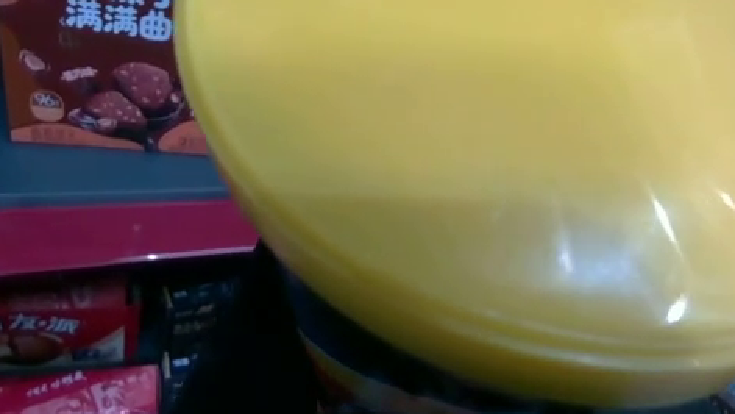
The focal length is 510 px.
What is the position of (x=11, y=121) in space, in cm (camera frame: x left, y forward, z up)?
(22.5, 33.2, 5.5)

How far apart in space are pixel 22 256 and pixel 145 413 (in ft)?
0.932

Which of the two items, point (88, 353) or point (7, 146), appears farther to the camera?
point (88, 353)

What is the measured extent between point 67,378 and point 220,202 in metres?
0.305

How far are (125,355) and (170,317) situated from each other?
0.262 feet

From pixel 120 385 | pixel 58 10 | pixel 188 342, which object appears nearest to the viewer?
pixel 58 10

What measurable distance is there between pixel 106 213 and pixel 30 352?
0.382 m

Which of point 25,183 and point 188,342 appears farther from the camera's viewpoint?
point 188,342

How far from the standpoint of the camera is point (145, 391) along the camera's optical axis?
1.789 ft

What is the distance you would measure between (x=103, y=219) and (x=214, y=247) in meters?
0.073

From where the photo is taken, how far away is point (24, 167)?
33.2cm

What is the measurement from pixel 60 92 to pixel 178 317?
15.22 inches

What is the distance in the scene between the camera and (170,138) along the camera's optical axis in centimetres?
37.5

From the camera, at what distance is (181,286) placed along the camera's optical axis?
25.41 inches

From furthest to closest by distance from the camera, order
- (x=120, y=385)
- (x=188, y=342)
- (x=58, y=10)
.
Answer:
(x=188, y=342) > (x=120, y=385) > (x=58, y=10)

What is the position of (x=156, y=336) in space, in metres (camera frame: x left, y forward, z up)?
(0.264, 0.663, -0.163)

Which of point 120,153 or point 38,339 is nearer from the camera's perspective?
point 120,153

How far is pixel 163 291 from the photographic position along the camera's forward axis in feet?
2.089

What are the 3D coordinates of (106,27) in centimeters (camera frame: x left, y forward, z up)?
(15.5, 30.9, 10.7)

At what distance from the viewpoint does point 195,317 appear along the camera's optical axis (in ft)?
2.178

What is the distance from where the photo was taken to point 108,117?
13.74 inches

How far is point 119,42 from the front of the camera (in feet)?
1.042

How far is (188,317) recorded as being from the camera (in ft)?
2.160
